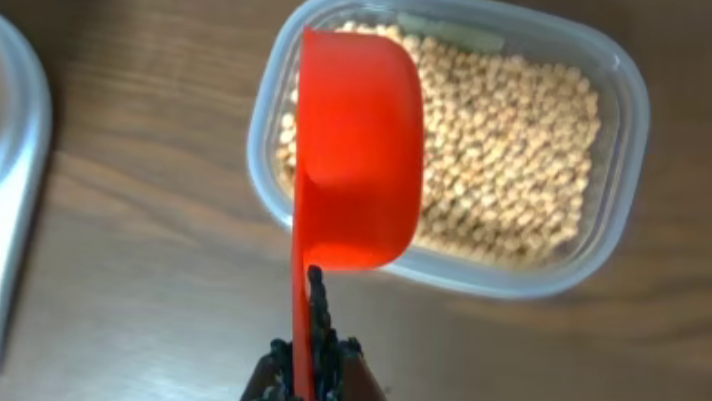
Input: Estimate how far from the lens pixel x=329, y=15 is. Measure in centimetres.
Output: Around 26.3 centimetres
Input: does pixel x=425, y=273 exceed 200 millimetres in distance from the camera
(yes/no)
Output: Yes
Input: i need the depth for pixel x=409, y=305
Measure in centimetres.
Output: Around 32.0 centimetres
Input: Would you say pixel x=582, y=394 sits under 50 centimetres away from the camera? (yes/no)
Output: Yes
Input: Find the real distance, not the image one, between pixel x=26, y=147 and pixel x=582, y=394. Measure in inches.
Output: Around 12.8 inches
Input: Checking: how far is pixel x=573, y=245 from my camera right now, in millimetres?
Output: Around 260 millimetres
